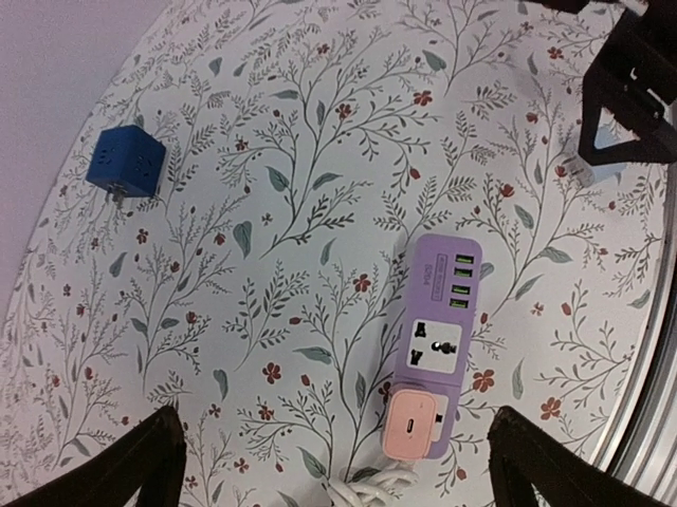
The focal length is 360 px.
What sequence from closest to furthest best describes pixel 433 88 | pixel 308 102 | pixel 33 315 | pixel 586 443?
pixel 586 443, pixel 433 88, pixel 308 102, pixel 33 315

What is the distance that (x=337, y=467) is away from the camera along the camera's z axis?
25.4 centimetres

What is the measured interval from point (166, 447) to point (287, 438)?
214 millimetres

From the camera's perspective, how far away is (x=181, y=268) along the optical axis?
0.325 meters

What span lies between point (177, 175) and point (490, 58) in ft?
1.131

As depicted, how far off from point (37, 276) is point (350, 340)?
0.437m

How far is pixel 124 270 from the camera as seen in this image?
0.342 m

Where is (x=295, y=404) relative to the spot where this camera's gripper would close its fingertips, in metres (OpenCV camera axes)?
(-0.032, 0.074, 0.181)

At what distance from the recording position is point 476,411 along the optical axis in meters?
0.242

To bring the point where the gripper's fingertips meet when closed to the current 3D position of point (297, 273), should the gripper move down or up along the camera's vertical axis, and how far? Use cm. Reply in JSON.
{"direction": "up", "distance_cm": 3.2}

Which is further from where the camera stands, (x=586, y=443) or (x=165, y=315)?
(x=165, y=315)

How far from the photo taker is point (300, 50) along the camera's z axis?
1.166ft

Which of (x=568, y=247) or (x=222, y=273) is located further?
(x=222, y=273)

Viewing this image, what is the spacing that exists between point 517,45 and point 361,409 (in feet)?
1.241

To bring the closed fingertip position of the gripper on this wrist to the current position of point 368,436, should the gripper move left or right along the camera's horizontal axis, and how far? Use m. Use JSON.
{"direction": "right", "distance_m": 0.026}

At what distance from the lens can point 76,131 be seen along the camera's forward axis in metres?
0.417

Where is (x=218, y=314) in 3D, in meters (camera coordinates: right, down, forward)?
(-0.104, 0.059, 0.306)

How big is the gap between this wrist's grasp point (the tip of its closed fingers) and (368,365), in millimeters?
182

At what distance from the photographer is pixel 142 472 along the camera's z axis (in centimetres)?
6.8

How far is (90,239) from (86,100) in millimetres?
221

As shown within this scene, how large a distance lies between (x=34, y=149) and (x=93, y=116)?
101mm

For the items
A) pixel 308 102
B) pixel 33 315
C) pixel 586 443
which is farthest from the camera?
pixel 33 315

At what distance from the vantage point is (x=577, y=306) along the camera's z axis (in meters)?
0.241

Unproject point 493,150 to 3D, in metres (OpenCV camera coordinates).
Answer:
(0.137, -0.085, 0.285)

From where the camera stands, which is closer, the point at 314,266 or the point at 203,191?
the point at 314,266

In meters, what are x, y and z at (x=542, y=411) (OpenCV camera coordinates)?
(0.161, 0.127, 0.230)

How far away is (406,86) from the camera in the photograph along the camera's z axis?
31.7 centimetres
